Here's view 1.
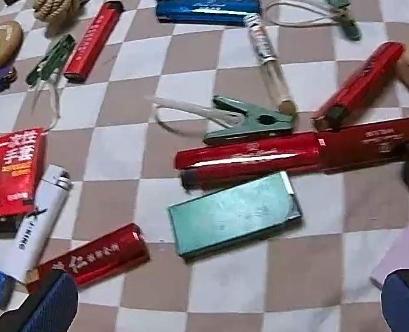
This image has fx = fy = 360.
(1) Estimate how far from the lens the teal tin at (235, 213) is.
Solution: 0.184 m
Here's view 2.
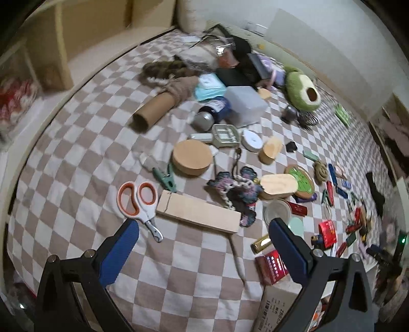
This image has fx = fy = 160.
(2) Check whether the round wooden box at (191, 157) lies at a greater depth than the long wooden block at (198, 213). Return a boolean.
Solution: True
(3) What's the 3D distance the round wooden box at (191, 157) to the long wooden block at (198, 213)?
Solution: 0.091 m
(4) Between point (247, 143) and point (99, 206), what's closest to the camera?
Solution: Point (99, 206)
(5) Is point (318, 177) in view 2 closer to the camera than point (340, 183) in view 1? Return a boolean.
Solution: False
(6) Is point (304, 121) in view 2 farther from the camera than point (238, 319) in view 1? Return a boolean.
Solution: True
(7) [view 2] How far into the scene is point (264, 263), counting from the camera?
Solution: 0.208 m
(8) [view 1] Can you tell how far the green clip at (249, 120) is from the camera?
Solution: 0.205 m
